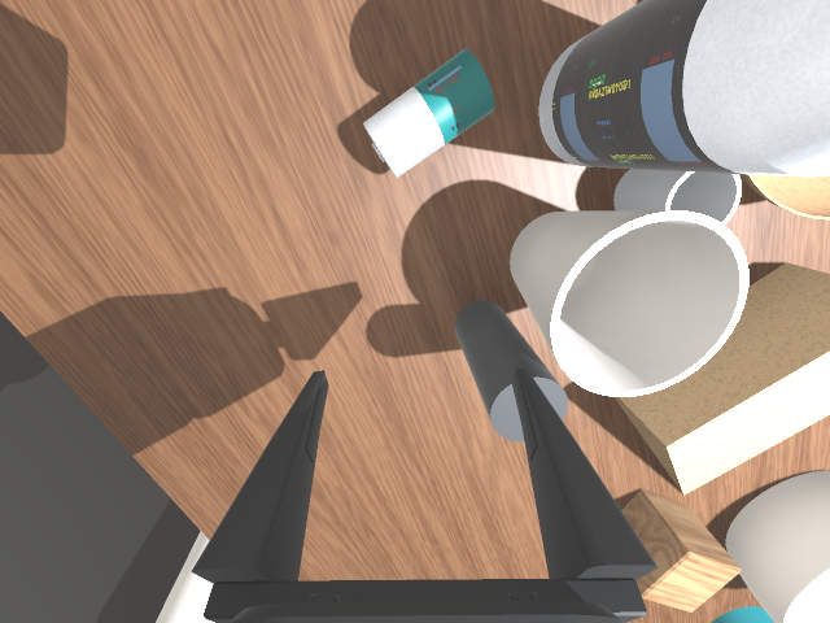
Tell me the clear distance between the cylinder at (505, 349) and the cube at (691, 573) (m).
0.176 m

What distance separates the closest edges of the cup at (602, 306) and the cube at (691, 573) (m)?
0.169 m

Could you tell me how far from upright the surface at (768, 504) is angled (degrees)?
15 degrees

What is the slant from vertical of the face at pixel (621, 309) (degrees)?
8 degrees

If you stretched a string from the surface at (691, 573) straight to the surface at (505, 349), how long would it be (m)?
0.225 m

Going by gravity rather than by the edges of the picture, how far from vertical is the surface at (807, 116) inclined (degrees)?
26 degrees

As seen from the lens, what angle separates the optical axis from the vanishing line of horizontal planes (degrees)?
67 degrees

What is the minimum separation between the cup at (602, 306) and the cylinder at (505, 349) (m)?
0.004 m

